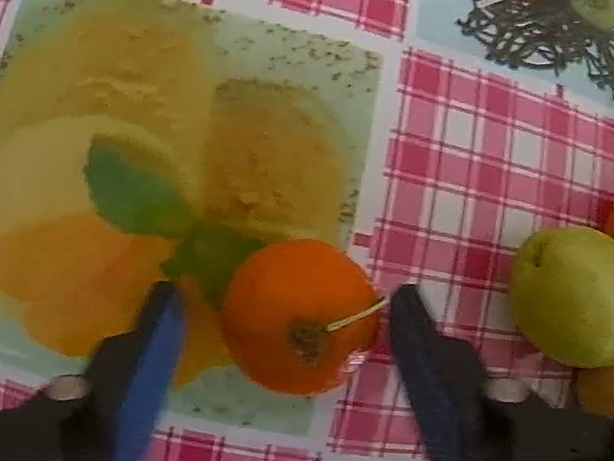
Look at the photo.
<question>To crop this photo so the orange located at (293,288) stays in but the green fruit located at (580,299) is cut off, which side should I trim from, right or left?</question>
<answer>Right</answer>
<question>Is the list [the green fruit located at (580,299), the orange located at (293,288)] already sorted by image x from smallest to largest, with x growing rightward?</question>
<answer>No</answer>
